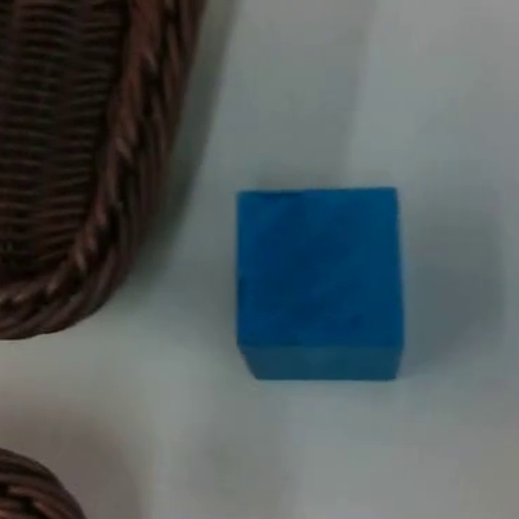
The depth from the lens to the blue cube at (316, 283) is 25.0 centimetres.
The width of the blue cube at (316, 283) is 4.9 centimetres.
